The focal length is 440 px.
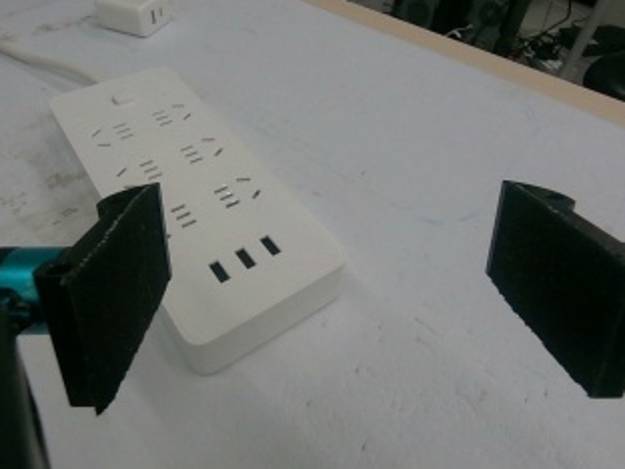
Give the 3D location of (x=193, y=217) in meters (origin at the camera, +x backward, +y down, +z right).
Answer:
(-0.219, -0.009, -0.061)

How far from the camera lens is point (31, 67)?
353 mm

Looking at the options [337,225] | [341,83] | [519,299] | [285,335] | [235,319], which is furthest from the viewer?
[341,83]

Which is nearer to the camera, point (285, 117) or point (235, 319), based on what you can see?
point (235, 319)

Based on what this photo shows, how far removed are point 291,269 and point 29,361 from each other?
12.8 centimetres

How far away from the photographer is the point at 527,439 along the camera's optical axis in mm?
190

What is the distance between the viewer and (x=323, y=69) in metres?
0.380

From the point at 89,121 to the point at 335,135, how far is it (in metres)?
0.166

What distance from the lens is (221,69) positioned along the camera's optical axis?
0.372m

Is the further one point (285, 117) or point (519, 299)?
point (285, 117)

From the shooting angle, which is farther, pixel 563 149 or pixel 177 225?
pixel 563 149

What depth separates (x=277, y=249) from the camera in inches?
8.22

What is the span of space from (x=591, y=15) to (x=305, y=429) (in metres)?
1.700

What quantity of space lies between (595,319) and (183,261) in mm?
164

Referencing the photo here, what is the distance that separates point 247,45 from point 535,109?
25.7cm

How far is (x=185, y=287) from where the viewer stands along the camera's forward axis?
0.628 ft

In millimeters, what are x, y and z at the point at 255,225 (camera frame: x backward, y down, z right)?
(-218, -5, -29)

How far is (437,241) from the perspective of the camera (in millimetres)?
259

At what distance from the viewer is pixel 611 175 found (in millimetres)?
311

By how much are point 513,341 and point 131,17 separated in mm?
401

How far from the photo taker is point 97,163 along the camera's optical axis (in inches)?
9.48

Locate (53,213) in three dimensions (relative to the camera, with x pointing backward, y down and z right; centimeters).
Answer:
(-25.2, -1.3, -15.5)

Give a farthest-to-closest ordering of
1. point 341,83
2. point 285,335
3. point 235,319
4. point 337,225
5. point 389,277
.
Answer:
point 341,83
point 337,225
point 389,277
point 285,335
point 235,319
